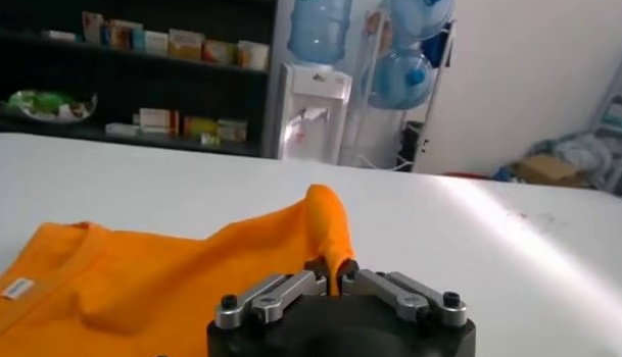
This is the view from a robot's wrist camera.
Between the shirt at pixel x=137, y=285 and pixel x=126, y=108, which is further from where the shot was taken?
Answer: pixel x=126, y=108
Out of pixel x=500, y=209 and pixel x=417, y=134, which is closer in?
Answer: pixel x=500, y=209
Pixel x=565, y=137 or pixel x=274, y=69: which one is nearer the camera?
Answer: pixel x=274, y=69
